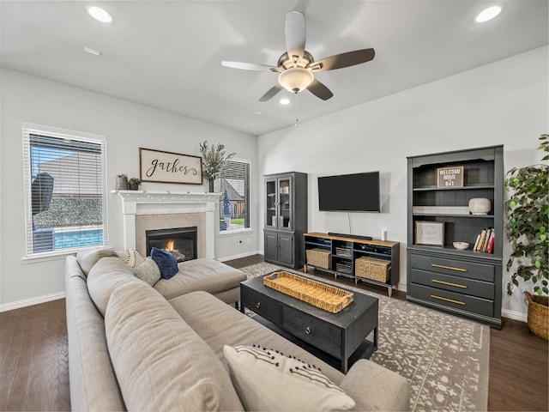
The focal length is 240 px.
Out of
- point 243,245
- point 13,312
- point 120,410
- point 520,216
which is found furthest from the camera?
point 243,245

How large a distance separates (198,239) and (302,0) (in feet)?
12.9

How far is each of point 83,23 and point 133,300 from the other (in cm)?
257

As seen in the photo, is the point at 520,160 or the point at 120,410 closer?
the point at 120,410

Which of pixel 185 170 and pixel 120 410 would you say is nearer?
pixel 120 410

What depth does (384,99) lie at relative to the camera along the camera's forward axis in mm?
3666

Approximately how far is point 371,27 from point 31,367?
4.12 m

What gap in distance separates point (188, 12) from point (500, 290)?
13.2 ft

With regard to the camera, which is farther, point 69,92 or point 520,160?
point 69,92

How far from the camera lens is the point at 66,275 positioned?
6.64 ft

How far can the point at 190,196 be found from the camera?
4.38 metres

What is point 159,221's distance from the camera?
160 inches

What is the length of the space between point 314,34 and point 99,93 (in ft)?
10.7

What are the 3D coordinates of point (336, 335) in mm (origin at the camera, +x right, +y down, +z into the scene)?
(441, 915, 1668)

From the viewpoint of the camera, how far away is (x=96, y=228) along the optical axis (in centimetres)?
355

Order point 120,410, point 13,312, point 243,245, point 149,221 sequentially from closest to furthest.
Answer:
point 120,410 → point 13,312 → point 149,221 → point 243,245

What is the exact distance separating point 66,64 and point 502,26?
461 centimetres

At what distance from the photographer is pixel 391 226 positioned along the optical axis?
12.0ft

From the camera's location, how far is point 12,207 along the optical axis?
2908 millimetres

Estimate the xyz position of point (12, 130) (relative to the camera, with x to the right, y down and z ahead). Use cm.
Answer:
(-323, -92, 290)

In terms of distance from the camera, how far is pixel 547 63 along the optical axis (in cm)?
246

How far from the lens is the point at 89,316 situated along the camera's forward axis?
119 cm

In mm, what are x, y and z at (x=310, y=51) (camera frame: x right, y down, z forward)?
(392, -1657, 2533)
